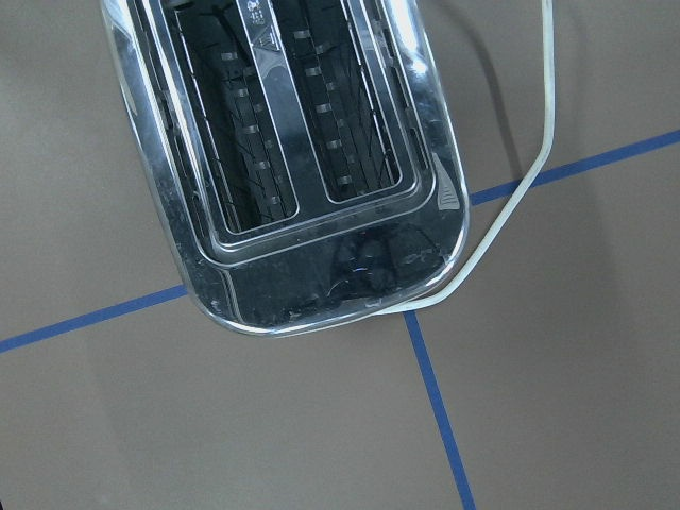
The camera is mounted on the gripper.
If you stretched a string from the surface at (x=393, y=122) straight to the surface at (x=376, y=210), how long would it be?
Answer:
44 mm
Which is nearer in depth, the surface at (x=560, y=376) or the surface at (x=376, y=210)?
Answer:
the surface at (x=376, y=210)
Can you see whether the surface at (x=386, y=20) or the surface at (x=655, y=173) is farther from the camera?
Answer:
the surface at (x=655, y=173)
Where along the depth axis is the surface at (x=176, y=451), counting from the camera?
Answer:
429 mm
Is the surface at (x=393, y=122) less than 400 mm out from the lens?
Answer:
yes
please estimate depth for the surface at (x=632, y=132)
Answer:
408 mm
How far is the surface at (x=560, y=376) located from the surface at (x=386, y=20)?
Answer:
318 mm
